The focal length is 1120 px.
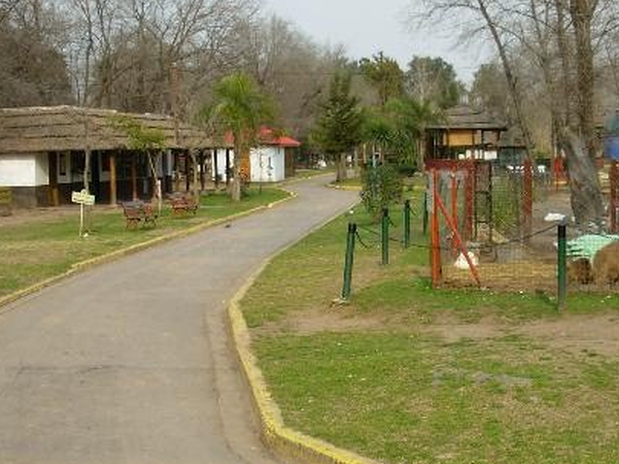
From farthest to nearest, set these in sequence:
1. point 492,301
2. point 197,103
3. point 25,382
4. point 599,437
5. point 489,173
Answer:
point 197,103 > point 489,173 > point 492,301 > point 25,382 > point 599,437

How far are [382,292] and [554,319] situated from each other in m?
3.32

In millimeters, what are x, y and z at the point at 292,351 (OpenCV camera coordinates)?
(-177, 1267, 11855)

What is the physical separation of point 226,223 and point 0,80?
22.2 m

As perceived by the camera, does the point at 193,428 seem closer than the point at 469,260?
Yes

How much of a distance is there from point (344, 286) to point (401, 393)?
582 cm

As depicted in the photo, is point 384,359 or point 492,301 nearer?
point 384,359

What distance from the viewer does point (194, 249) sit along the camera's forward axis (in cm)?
2629

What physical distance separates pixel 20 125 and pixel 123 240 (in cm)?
1806

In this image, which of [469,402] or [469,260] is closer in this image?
[469,402]

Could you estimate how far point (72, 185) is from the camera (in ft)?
151

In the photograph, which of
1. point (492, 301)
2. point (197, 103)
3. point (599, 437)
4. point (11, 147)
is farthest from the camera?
point (197, 103)

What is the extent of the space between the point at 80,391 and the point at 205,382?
3.99 feet

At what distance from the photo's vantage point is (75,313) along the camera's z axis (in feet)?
52.5

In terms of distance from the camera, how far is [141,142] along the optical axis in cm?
4149

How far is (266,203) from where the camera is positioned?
4603cm

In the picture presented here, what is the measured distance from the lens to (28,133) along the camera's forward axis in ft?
142

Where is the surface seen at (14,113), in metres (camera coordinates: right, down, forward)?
(-11.48, -4.60, 44.86)

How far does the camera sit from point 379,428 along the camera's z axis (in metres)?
8.33

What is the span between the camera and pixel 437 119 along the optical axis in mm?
64074

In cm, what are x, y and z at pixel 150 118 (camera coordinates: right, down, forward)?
(-715, -513, 5153)

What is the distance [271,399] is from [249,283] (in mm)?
9192

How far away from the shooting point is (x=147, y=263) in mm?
23122
